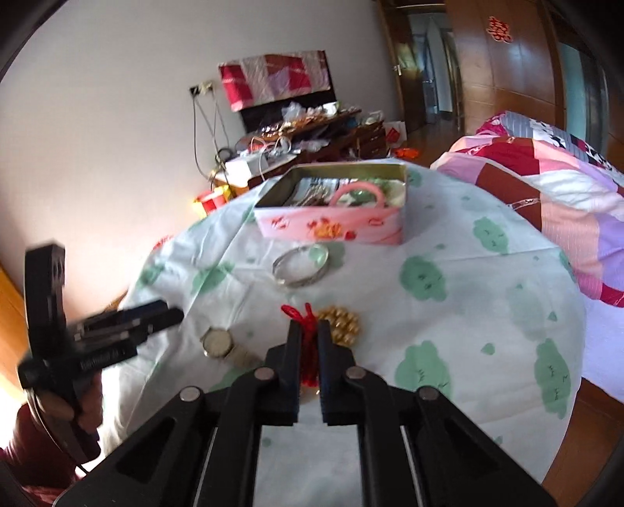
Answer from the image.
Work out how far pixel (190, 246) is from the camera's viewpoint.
0.359 m

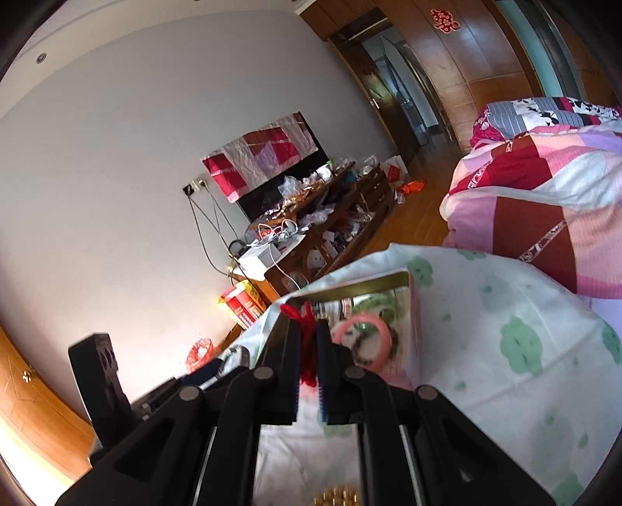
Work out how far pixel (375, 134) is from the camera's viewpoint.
2.498 m

